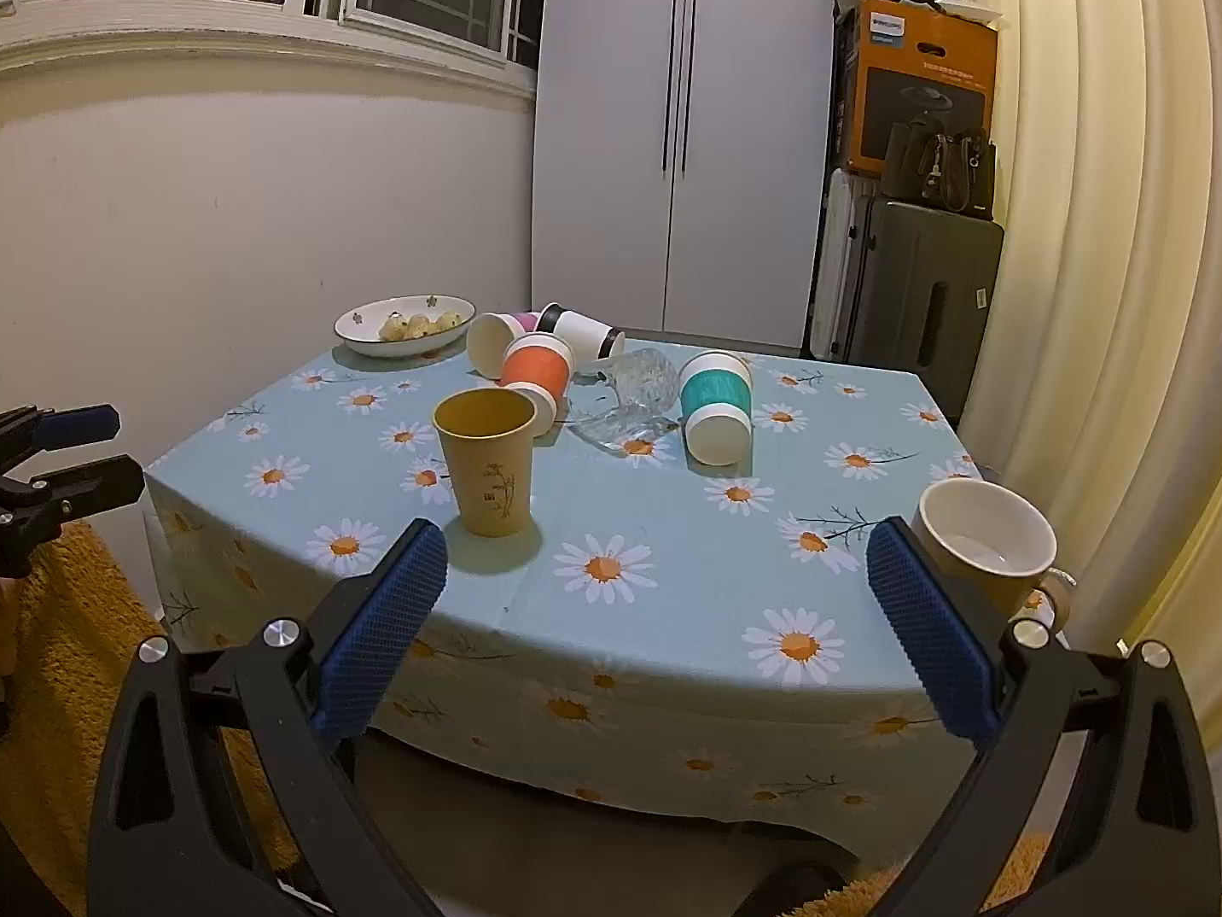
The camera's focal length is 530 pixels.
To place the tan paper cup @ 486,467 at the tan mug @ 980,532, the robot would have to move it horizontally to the right in the image.
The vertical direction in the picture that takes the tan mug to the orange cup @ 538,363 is up.
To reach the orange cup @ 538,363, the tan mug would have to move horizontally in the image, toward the left.
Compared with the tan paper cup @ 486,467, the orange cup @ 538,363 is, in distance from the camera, farther.
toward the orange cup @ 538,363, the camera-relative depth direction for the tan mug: farther
